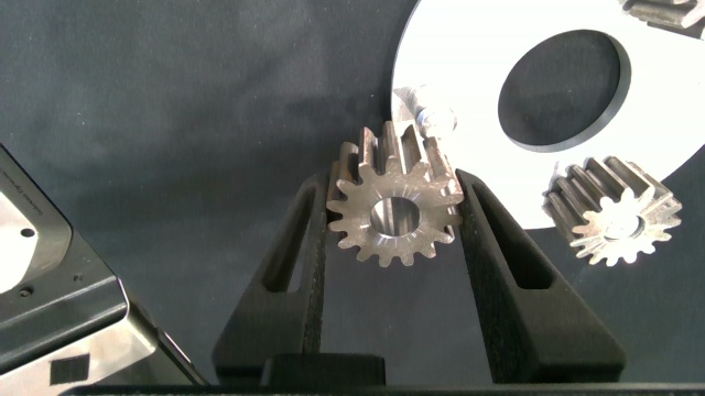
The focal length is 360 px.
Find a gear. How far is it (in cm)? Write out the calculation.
Position in the image: (398, 185)
Endpoints: (328, 189), (461, 201)
Size in pixels = √((461 - 328)² + (201 - 189)²) = 134 px
Actual size ≈ 3.9 cm
Depth = focal length × actual size / size in pixels = 360 × 3.9 / 134 = 10.5 cm
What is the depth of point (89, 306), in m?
0.313
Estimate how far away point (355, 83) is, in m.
0.152
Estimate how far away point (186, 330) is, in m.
0.257
